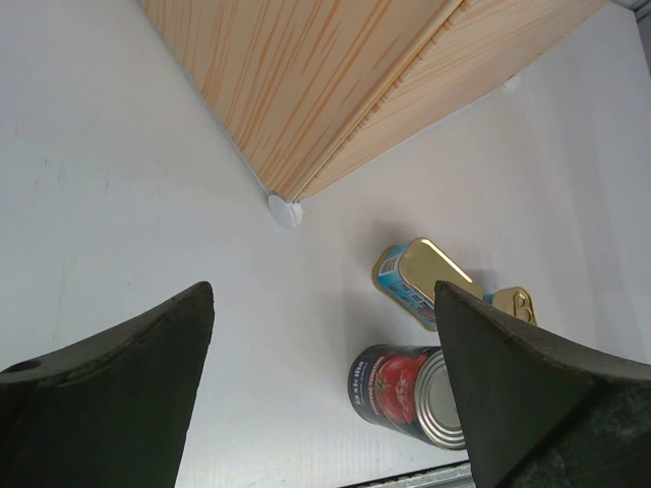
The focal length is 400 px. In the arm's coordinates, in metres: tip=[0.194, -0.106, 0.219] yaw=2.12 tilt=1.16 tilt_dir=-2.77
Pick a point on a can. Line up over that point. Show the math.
Can: pixel (399, 383)
Going straight down, the gripper lands at: (232, 324)
Error right in the picture ≈ 0.112 m
Error up in the picture ≈ -0.047 m
Picture right, in the arm's axes = (cos(yaw), sin(yaw)) = (cos(2.12), sin(2.12)) = (-0.522, 0.853)
Picture up, in the arm's axes = (-sin(yaw), cos(yaw)) = (-0.853, -0.522)
Move = error right × picture right + error up × picture up = 0.112 × (-0.522, 0.853) + (-0.047) × (-0.853, -0.522) = (-0.018, 0.120) m
New position = tip + move = (0.194, -0.106) + (-0.018, 0.120) = (0.176, 0.014) m
Length of the move = √((-0.018)² + 0.120²) = 0.121 m
Lined up already (within 0.02 m)? 0.121 ≥ 0.02, so no
